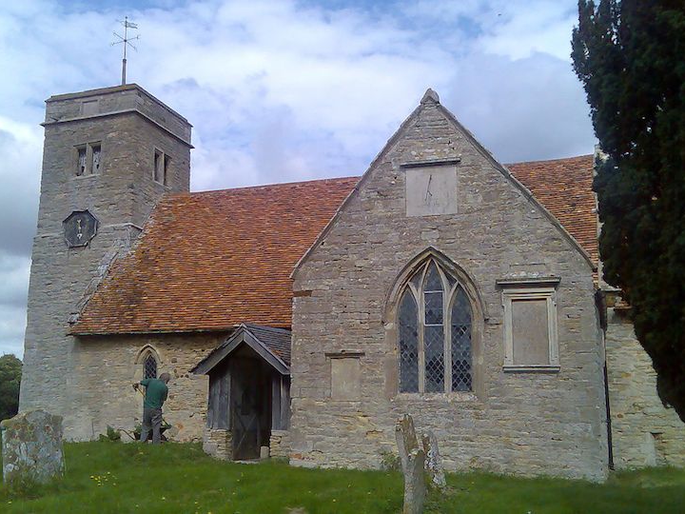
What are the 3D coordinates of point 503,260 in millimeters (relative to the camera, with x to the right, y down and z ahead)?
(3355, 69, 15775)

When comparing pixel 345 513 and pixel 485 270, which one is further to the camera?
pixel 485 270

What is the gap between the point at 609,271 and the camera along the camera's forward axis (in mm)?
10977

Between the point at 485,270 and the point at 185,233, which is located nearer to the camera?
the point at 485,270

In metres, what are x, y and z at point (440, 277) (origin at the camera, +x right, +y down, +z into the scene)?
(2.10, 0.44, 16.34)

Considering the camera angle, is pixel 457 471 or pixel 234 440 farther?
pixel 234 440

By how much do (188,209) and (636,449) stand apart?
15.4 m

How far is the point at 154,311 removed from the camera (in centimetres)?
2119

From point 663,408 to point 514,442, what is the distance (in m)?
5.02

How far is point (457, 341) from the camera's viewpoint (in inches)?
630

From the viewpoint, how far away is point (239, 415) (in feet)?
61.5

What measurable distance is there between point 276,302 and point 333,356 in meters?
4.30

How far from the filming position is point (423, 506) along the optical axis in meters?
11.0

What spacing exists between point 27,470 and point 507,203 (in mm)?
10427

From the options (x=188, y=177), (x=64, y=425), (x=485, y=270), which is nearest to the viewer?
(x=485, y=270)

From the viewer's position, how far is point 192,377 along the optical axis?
66.8 feet

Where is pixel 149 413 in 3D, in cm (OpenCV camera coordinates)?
(-453, 368, 1770)

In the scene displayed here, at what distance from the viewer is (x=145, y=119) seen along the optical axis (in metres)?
25.6

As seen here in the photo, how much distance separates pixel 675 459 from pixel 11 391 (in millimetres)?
33307

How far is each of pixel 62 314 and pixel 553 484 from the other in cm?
1626

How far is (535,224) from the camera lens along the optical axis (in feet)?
51.2

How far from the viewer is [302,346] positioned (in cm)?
1680

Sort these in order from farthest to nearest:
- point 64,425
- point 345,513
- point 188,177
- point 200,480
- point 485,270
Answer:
point 188,177, point 64,425, point 485,270, point 200,480, point 345,513
